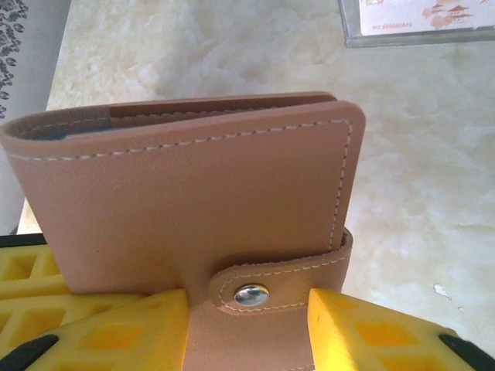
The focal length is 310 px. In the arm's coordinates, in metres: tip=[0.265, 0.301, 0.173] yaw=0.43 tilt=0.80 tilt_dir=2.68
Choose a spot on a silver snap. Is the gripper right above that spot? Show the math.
Silver snap: pixel (251, 295)
Going straight down, the gripper lands at: (249, 303)
Error right in the picture ≈ 0.006 m
Error up in the picture ≈ 0.005 m
Picture right, in the arm's axes = (cos(yaw), sin(yaw)) = (cos(0.43), sin(0.43)) = (0.909, 0.417)
Picture up, in the arm's axes = (-sin(yaw), cos(yaw)) = (-0.417, 0.909)
Move = error right * picture right + error up * picture up = 0.006 * (0.909, 0.417) + 0.005 * (-0.417, 0.909) = (0.003, 0.007) m
New position = tip + move = (0.265, 0.301) + (0.003, 0.007) = (0.268, 0.308) m
Length of the move = sqrt(0.003^2 + 0.007^2) = 0.008 m
Lined up (within 0.02 m)? 0.008 < 0.02, so yes
